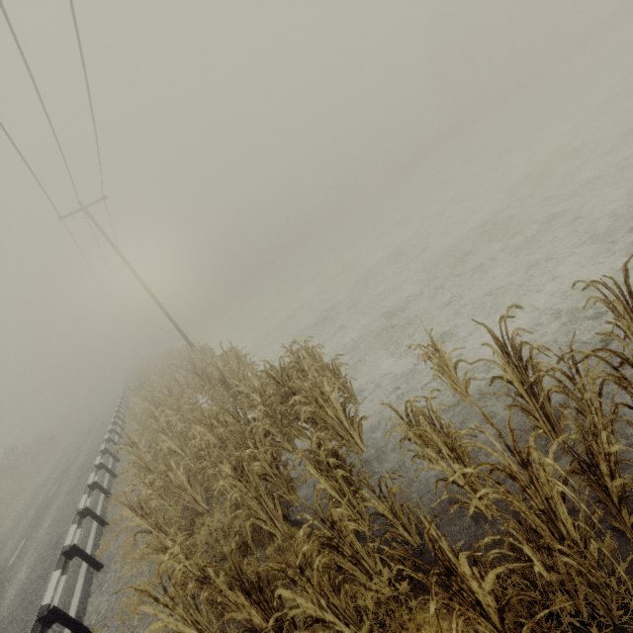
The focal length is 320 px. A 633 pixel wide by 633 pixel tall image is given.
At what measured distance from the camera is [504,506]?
12.0 feet

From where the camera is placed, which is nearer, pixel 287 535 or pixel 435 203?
pixel 287 535

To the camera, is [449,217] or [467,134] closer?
[449,217]

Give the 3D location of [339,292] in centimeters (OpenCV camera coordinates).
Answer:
(121, -127, 1653)

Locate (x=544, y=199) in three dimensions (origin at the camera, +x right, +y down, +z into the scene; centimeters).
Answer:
(746, -384, 1036)

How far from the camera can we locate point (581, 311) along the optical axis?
18.0ft

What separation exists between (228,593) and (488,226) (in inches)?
493

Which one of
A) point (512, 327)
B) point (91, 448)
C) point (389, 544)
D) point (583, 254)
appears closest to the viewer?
point (389, 544)

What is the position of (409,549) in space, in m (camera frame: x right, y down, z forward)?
(1.12, 2.80, 3.80)

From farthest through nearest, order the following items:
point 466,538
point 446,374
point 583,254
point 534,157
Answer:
1. point 534,157
2. point 583,254
3. point 446,374
4. point 466,538

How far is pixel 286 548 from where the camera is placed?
493 cm

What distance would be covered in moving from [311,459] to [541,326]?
476cm

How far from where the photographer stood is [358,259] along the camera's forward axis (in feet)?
68.8

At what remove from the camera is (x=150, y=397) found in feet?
51.4

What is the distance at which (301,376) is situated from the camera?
7.23 m

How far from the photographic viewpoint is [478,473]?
8.05ft

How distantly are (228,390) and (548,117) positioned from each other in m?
27.3

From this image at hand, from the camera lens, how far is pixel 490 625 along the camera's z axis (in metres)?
2.22

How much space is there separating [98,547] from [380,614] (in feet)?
30.2

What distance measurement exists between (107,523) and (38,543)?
4.84m

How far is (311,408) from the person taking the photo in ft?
17.9
